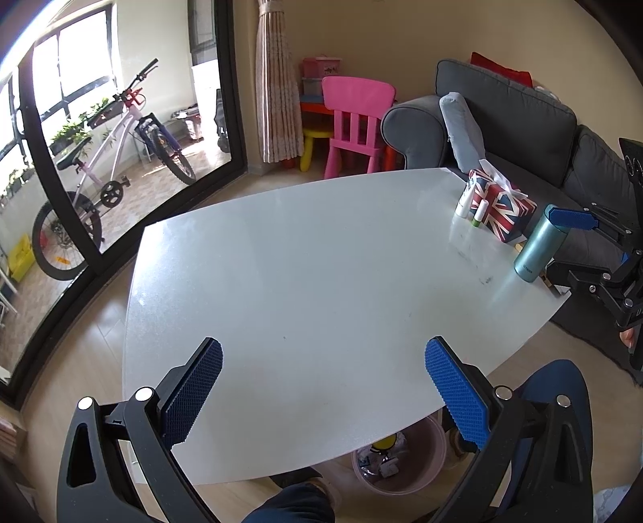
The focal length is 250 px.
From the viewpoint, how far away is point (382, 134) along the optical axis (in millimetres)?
747

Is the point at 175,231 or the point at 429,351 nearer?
the point at 429,351

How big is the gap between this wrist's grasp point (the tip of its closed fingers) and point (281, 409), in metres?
0.19

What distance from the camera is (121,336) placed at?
2.609ft

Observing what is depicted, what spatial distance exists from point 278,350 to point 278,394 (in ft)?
0.20

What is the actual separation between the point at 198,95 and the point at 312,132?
1358 mm

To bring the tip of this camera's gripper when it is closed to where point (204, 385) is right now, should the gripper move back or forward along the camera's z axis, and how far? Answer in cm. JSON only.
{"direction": "back", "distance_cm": 4.3}

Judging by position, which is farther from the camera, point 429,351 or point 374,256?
point 374,256

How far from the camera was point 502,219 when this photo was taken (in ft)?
1.42

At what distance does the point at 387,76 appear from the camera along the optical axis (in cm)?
116.3

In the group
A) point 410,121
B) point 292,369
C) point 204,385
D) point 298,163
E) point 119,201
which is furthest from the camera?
point 298,163

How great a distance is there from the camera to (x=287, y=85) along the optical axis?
1.03 metres

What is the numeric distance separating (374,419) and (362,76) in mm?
1766

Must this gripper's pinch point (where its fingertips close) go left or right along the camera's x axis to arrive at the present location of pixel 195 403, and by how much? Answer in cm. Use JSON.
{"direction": "left", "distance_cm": 5.1}

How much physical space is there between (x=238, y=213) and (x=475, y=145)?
2.383 feet

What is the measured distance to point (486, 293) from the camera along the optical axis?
1.199 ft

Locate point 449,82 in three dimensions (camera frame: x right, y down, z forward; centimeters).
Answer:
(59.1, -90.5, 80.2)

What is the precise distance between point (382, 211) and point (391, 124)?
43.2cm

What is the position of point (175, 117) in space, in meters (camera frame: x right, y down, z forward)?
(-1.492, -1.554, 1.766)

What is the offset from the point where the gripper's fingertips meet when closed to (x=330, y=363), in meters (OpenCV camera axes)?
(0.007, 0.079, 0.167)

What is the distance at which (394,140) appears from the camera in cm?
74.1

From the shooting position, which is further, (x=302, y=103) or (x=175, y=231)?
(x=302, y=103)

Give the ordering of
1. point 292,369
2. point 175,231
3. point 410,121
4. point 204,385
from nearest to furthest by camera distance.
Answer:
point 204,385
point 292,369
point 175,231
point 410,121

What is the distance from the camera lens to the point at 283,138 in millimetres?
1254

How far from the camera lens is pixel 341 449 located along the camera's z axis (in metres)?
0.23

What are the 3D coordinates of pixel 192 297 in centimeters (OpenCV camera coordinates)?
(-21.2, 4.0, 35.6)

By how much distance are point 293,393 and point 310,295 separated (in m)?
0.15
